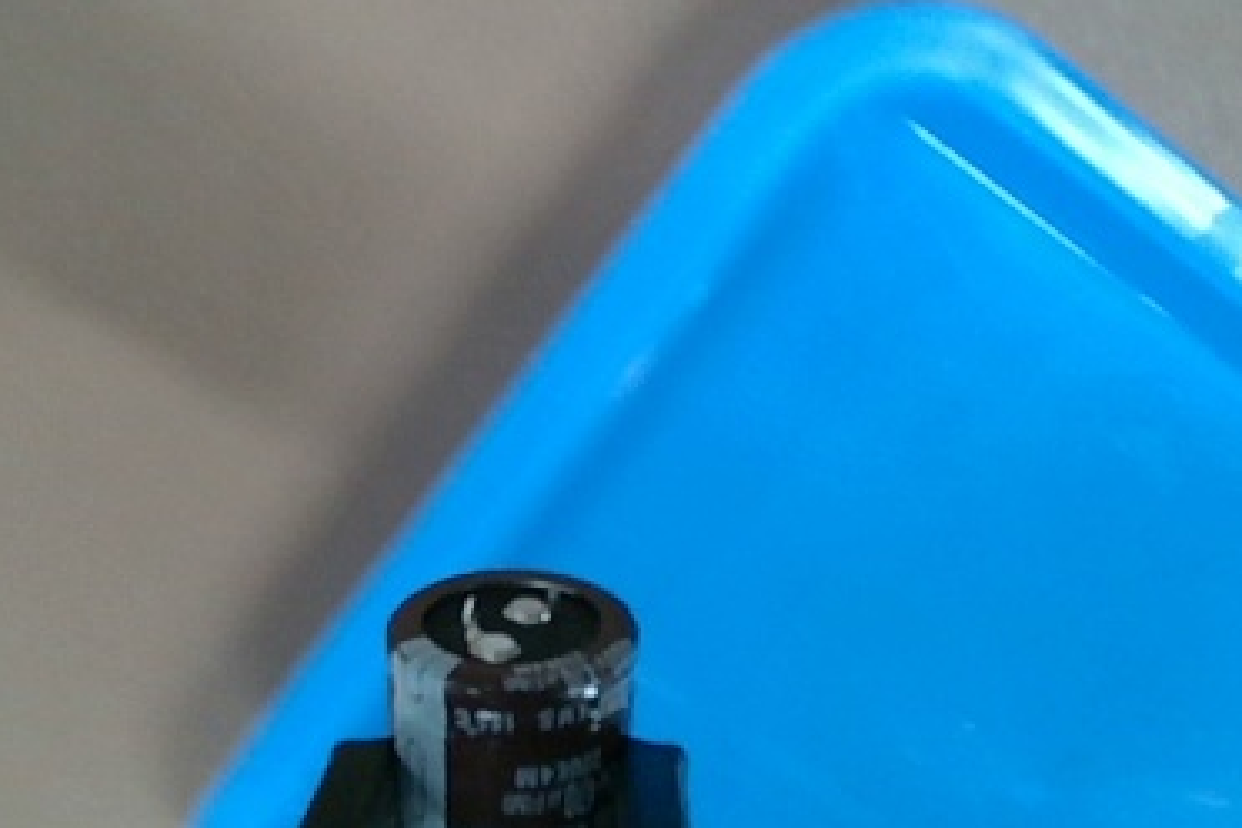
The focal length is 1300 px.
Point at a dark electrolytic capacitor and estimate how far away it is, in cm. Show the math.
Location: (512, 662)
Edges: (402, 791), (612, 791)
Size in pixels = 612 - 402 = 210 px
Real size ≈ 2.5 cm
Distance from the camera = focal length × real size / size in pixels = 1300 × 2.5 / 210 = 15.5 cm
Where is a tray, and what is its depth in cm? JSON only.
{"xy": [1103, 602], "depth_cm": 28.8}
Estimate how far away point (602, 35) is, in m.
0.25
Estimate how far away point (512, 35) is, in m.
0.25
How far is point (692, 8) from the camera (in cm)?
24.5
